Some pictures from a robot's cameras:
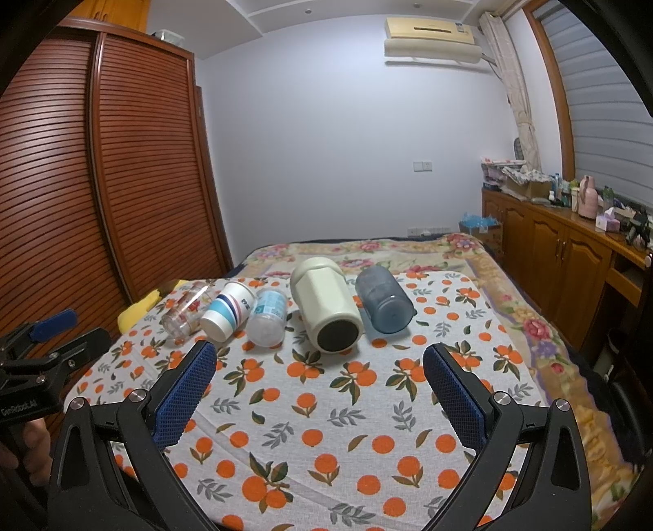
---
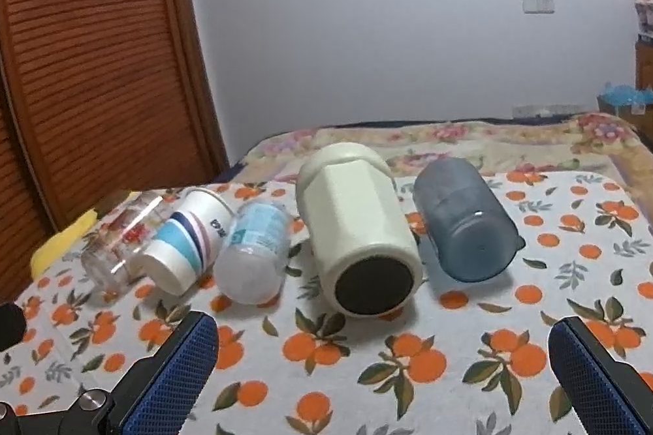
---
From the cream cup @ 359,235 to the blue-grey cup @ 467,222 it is eight centimetres.
